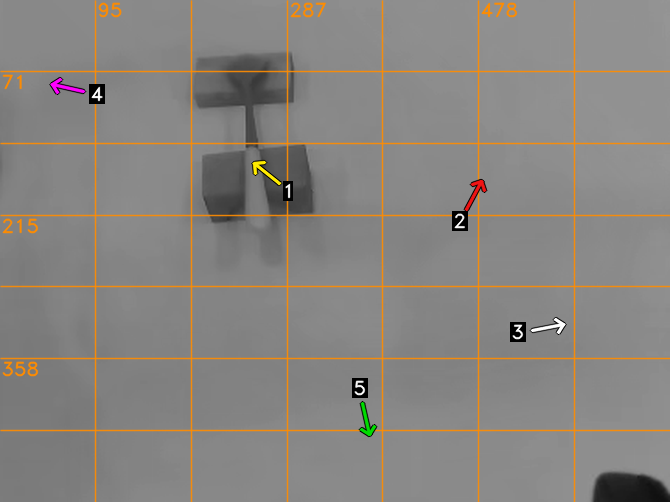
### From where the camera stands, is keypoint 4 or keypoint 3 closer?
keypoint 3

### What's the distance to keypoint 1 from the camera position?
approximately 55.5 centimetres

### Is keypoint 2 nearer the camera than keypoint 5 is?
no

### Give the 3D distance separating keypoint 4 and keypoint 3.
approximately 36.8 centimetres

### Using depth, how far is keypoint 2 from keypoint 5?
approximately 17.8 centimetres

